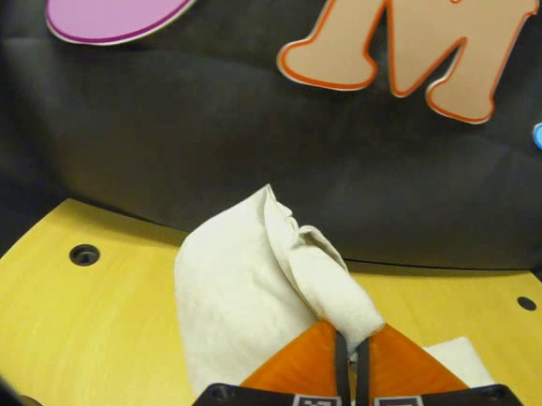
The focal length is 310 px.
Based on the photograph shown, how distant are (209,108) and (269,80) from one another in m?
0.081

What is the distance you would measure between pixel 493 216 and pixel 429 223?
0.144 meters

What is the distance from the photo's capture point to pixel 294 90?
327 millimetres

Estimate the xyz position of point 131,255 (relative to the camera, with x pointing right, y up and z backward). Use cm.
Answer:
(-24.5, -10.2, -47.0)

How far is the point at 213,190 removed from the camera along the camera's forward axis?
426mm

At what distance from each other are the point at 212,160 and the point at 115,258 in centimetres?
26.2

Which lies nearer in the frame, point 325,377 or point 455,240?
point 325,377

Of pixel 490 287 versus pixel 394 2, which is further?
pixel 490 287

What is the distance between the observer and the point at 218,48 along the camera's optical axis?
11.46 inches

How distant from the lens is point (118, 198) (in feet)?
1.497

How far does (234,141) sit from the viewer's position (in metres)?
0.372

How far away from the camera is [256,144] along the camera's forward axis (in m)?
0.375

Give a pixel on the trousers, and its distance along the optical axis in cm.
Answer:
(266, 273), 16.4 cm

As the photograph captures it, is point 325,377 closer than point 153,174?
Yes

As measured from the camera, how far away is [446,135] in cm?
35.7

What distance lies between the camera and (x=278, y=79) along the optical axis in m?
0.317

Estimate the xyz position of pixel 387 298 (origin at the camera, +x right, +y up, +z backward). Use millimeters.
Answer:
(191, -194, -469)

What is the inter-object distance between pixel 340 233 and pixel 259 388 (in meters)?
0.410
